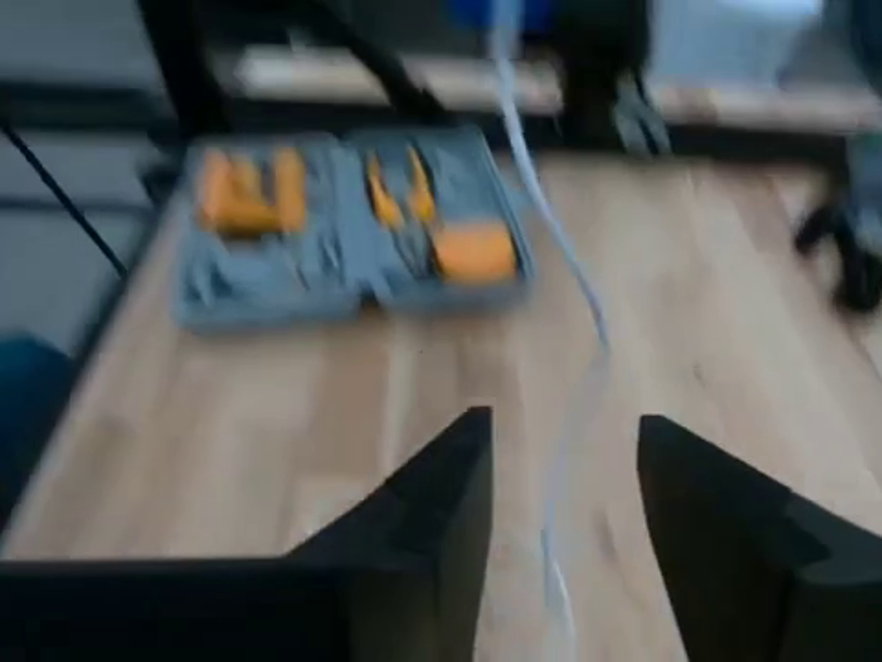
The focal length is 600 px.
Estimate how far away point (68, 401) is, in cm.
35.1
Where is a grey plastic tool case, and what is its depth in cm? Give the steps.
Pixel: (300, 276)
Opposite edges: (184, 237), (515, 211)
Span in pixels = √((515 − 184)² + (237 − 211)²) = 332 px
Actual span ≈ 24.7 cm
Depth = focal length × actual span / span in pixels = 600 × 24.7 / 332 = 44.6 cm
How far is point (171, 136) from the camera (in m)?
0.528
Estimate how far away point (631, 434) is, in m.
0.376
